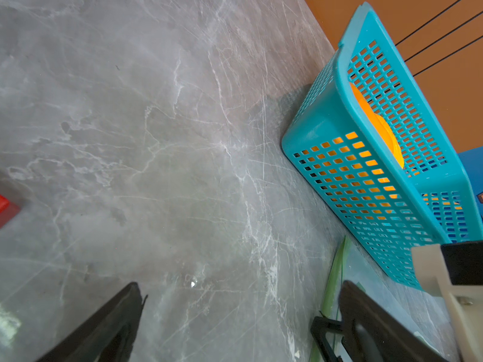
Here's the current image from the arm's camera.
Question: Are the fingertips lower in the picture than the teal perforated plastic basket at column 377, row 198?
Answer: Yes.

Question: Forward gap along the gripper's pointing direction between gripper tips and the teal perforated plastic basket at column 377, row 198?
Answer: That'd be 11.2 cm.

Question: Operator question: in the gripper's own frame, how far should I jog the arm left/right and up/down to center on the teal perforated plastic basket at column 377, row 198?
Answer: To line the gripper up with the teal perforated plastic basket at column 377, row 198 in its own frame, it should move 13.8 cm right and 2.2 cm down.

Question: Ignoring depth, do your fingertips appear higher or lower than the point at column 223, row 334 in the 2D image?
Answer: The fingertips are higher in the 2D image.

